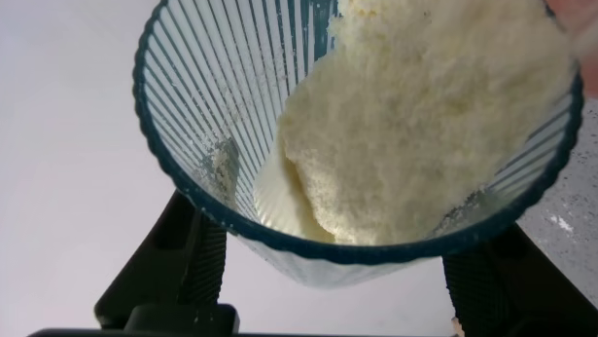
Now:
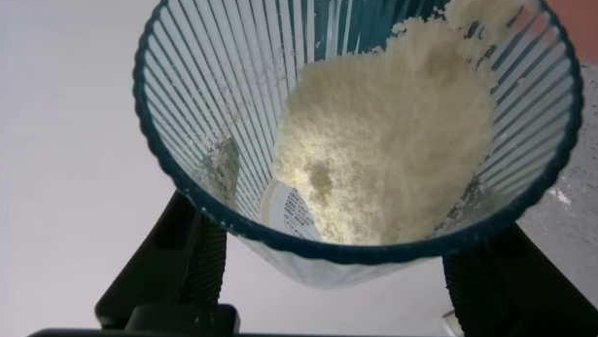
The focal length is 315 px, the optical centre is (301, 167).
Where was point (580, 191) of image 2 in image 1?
[582, 218]
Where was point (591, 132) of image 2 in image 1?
[592, 161]
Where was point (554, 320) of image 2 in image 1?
on the gripper
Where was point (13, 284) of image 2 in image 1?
out of view
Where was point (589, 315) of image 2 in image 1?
on the gripper
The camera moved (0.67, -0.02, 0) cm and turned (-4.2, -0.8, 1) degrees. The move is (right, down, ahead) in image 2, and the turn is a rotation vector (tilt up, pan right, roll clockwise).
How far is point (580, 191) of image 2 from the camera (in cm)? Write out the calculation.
Same point in image 1: (582, 218)
Lens distortion: small
Without the rotation = (582, 218) rotated by (4.2, 0.8, -1) degrees = (588, 190)
Disparity in x = 588 - 580 = 8 px, too small to triangulate
Estimated depth ≈ 25.5 cm
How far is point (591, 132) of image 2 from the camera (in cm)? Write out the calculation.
Same point in image 1: (592, 161)
Lens distortion: small
Without the rotation = (592, 161) rotated by (4.2, 0.8, -1) degrees = (601, 132)
Disparity in x = 601 - 591 = 10 px
Pixels from centre = 601 - 301 = 300 px
Depth = (focal length · move right - pixels from centre · move ahead) / disparity = (315 · 0.67 - 300 · 0) / 10 = (211.05 - 0) / 10 = 211.05 / 10 = 21.1 cm
